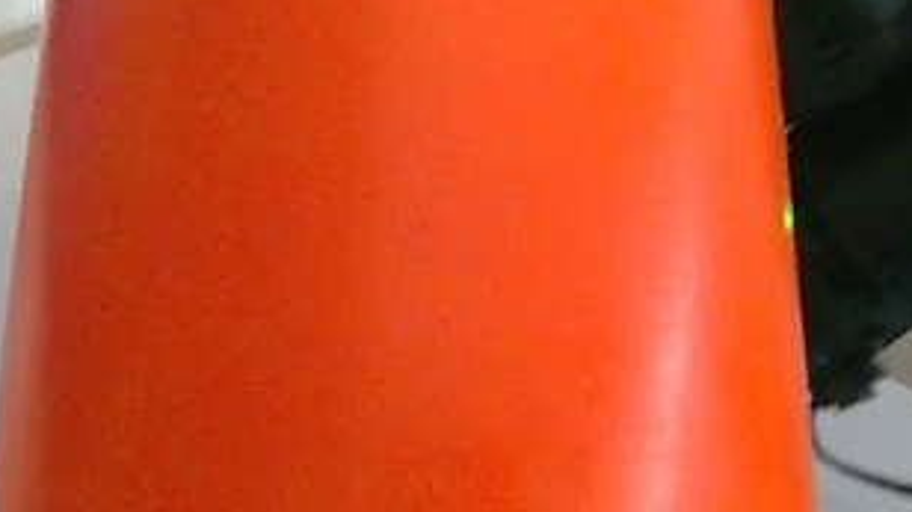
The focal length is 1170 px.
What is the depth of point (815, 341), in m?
0.266
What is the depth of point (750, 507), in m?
0.063
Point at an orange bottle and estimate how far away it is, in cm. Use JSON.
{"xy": [392, 356], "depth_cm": 5.9}
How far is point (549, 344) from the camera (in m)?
0.060
